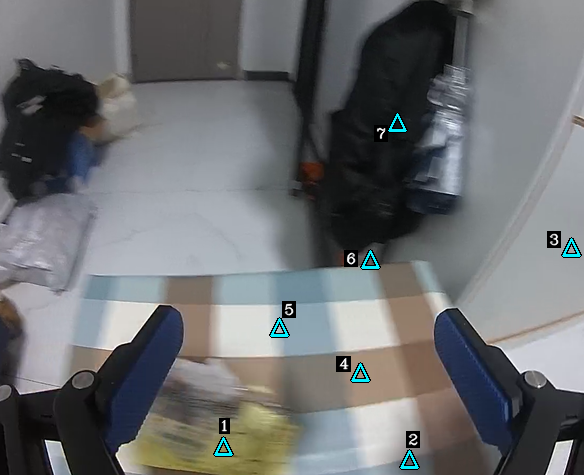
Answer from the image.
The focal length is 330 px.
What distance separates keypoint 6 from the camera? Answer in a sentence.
Its depth is about 80.2cm.
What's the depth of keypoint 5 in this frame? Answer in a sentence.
I'd say 33.3cm.
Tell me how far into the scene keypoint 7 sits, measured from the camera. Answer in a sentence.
Its depth is about 43.2cm.
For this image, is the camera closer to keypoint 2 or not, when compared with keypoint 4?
yes
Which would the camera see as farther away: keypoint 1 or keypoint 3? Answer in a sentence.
The farther one is keypoint 3.
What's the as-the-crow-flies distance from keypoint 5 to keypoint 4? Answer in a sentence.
It's about 9.6cm.
